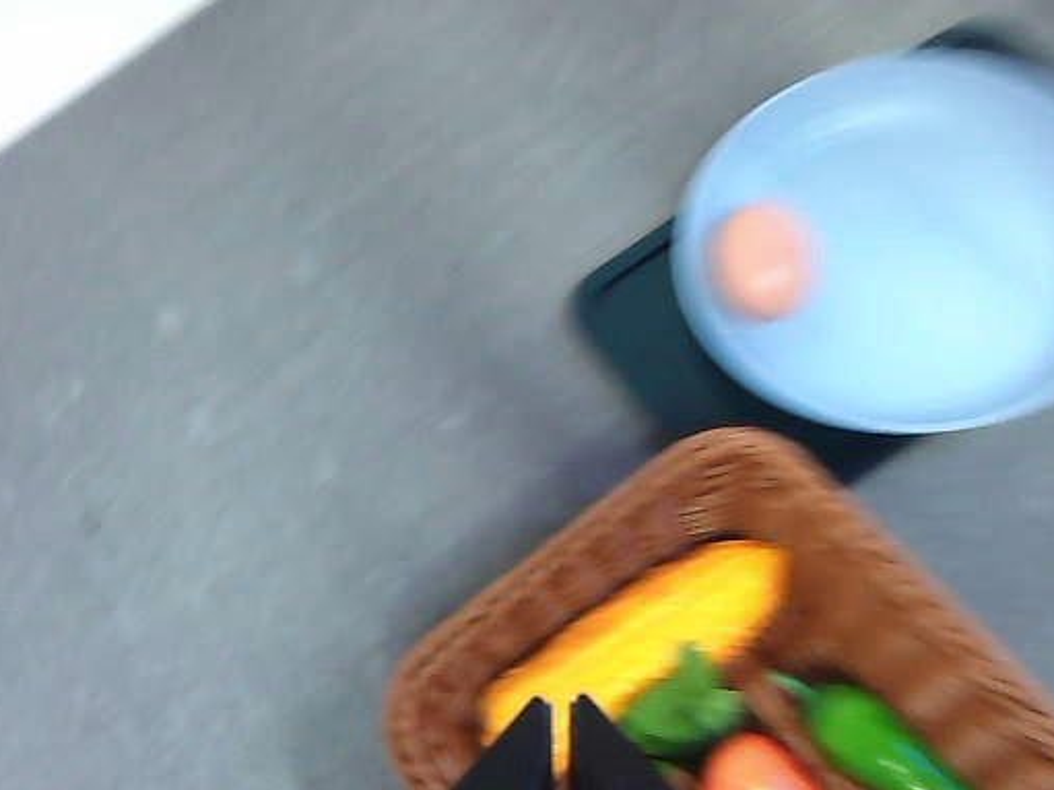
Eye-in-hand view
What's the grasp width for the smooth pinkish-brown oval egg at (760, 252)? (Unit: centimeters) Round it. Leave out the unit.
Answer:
5
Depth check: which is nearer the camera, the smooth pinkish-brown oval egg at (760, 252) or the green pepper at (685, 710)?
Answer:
green pepper
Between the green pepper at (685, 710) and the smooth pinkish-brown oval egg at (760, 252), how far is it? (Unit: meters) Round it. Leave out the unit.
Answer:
0.21
